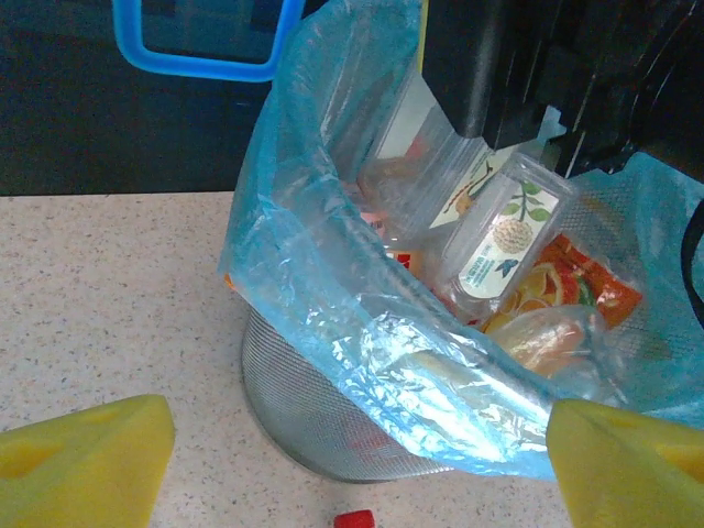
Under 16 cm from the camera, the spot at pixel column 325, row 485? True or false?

False

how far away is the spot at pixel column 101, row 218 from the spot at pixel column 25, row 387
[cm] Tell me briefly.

Just about 16.4 cm.

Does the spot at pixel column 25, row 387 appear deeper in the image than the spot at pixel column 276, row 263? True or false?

True

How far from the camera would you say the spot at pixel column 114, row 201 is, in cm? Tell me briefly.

42.0 cm.

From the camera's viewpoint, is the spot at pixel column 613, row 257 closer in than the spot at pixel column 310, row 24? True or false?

False

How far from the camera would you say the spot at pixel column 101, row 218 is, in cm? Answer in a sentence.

That's 40.6 cm.

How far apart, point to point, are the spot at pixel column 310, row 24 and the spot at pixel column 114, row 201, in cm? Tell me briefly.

Roughly 32.2 cm.

